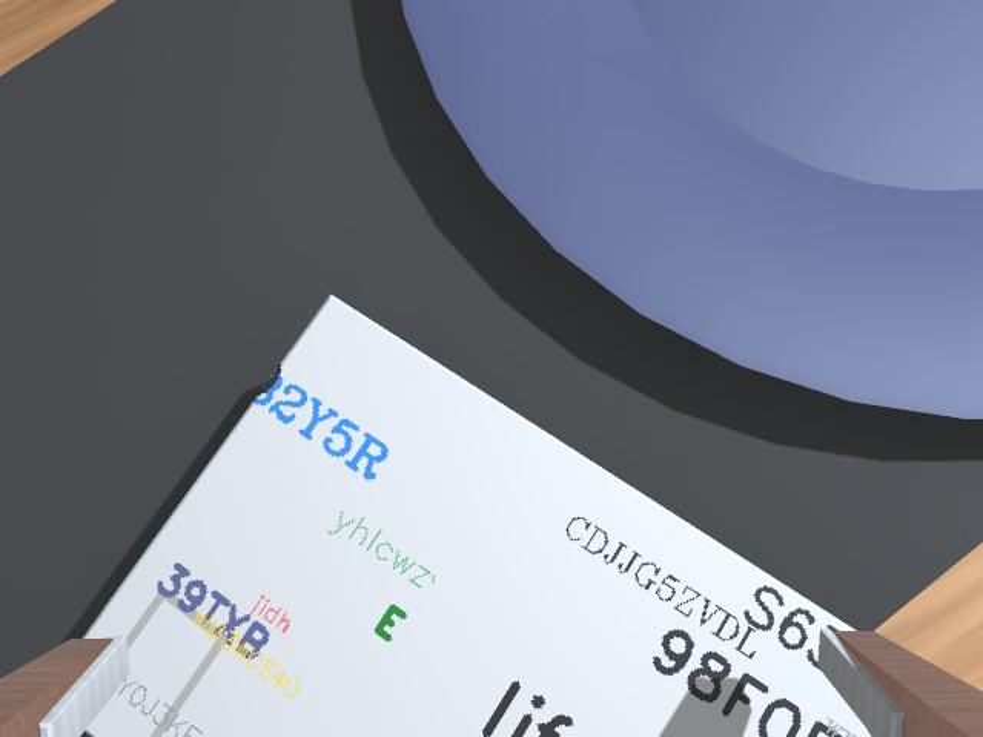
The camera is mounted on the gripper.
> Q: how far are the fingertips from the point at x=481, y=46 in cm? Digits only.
13
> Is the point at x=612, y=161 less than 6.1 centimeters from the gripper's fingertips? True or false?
false
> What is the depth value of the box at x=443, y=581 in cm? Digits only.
14
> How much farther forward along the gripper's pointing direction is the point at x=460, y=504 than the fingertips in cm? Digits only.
3
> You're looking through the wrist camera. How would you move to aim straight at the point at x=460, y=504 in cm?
left 0 and up 1
